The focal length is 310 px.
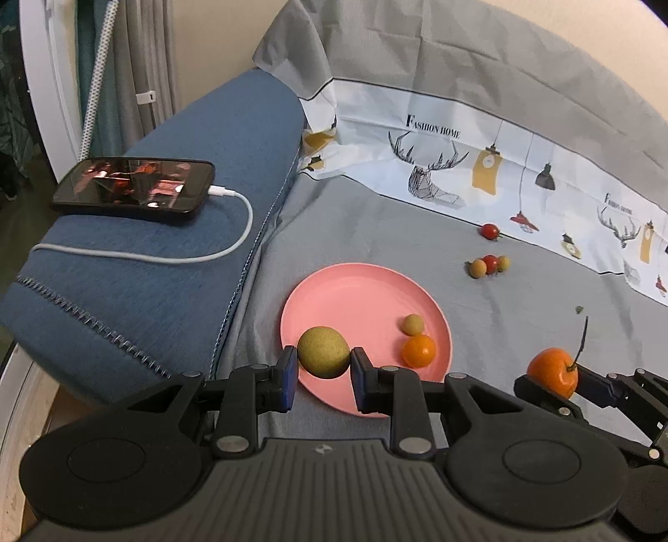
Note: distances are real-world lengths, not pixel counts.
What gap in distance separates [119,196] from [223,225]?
0.101m

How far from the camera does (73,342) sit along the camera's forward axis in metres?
0.149

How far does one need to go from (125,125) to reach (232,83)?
0.355 metres

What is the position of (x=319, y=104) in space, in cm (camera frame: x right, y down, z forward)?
(-1.3, -33.6, 53.2)

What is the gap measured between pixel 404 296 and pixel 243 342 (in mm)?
209

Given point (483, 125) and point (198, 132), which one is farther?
point (483, 125)

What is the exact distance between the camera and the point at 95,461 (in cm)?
4.3

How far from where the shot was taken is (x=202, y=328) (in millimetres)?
250

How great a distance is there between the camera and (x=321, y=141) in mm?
601

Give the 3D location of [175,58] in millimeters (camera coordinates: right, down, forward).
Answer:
(-467, -687, 698)

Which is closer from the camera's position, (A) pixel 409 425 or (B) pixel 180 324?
(A) pixel 409 425

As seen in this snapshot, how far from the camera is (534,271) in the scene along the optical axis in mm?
482

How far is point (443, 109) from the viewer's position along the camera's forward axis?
55.9 centimetres

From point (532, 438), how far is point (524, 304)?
464 millimetres

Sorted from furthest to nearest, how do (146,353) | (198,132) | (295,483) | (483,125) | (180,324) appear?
(483,125), (198,132), (180,324), (146,353), (295,483)

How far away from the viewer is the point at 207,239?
250mm

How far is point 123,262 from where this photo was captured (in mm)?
195

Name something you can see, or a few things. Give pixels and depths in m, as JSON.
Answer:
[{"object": "round yellow-green fruit", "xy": [324, 351], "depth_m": 0.138}, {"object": "pink plate", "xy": [355, 292], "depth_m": 0.391}, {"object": "grey cloth", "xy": [376, 234], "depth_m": 0.482}, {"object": "blue armrest", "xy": [175, 234], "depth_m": 0.231}, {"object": "tangerine", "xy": [552, 372], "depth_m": 0.148}, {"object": "small tan fruit", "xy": [413, 324], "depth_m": 0.358}]
